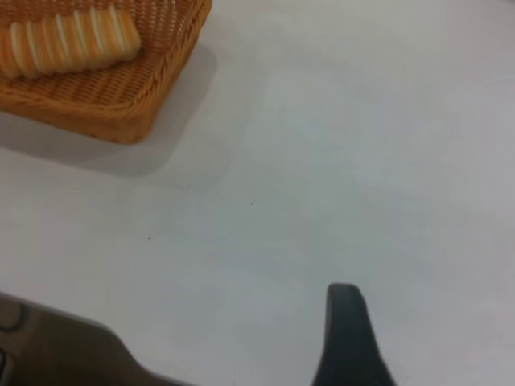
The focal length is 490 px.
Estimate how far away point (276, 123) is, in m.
0.535
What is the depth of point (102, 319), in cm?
41.8
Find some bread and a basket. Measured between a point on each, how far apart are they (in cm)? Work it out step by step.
Bread: at (92, 39), depth ≈ 50.9 cm
Basket: at (97, 112), depth ≈ 41.1 cm
Gap across the image ≈ 9.9 cm
Depth gap = 50.9 - 41.1 = 9.8 cm
Straight-line distance = sqrt(gap across the image^2 + depth gap^2) = sqrt(9.9^2 + 9.8^2) = 13.9 cm
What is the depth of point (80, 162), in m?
0.495
